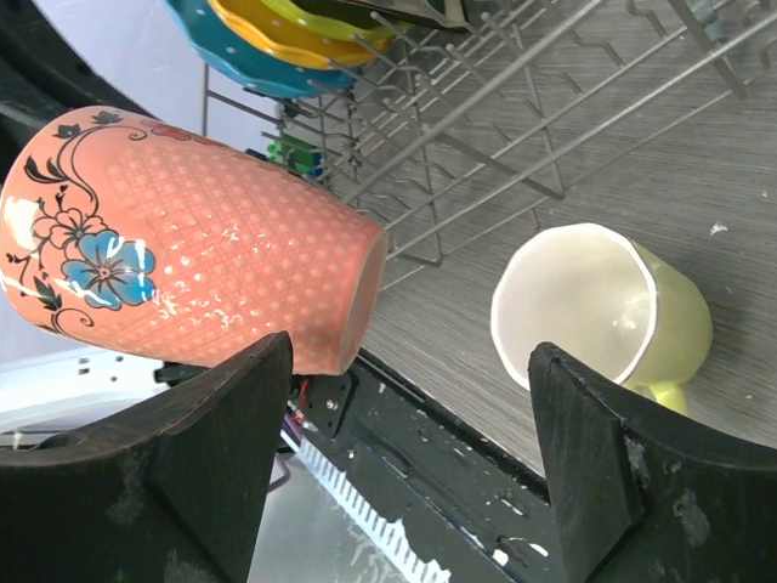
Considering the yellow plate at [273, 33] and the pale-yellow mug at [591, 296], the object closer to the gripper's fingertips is the pale-yellow mug.
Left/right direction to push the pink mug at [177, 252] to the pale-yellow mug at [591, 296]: right.
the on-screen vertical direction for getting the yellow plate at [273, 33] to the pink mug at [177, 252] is down
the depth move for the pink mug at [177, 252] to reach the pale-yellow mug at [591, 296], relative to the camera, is farther
